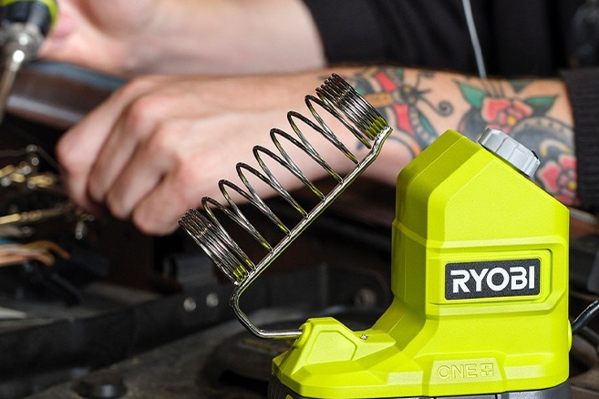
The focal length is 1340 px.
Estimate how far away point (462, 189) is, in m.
0.552
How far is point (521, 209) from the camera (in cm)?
55.6
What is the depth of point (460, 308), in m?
0.562
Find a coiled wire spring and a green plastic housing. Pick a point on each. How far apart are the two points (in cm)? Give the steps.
Coiled wire spring: pixel (225, 243), depth ≈ 58.5 cm
Green plastic housing: pixel (423, 289), depth ≈ 55.8 cm
Offset in the image plane ≈ 8.5 cm
Depth offset = 58.5 - 55.8 = 2.7 cm
Straight-line distance = √(offset in the image plane² + depth offset²) = √(8.5² + 2.7²) = 8.9 cm
